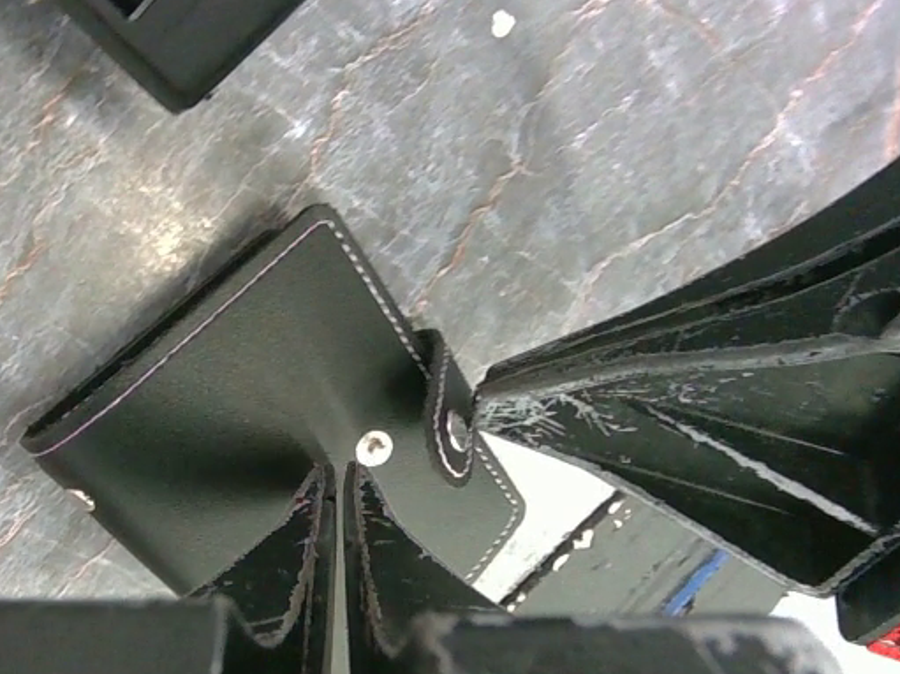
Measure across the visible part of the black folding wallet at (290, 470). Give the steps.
Actual span ≈ 8.2 cm
Opposite edges: (161, 577), (442, 345)
Apparent span = √((442 - 161)² + (577 - 345)²) = 364 px
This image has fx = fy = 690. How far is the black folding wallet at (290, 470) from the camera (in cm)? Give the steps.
Distance from the camera = focal length × actual span / apparent span = 690 × 8.2 / 364 = 15.5 cm
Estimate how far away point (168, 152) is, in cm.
14.4
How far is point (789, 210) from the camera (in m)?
0.256
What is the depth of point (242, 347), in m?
0.142
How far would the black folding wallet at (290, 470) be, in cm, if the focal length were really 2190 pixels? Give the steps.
Distance from the camera = focal length × actual span / apparent span = 2190 × 8.2 / 364 = 49.3 cm
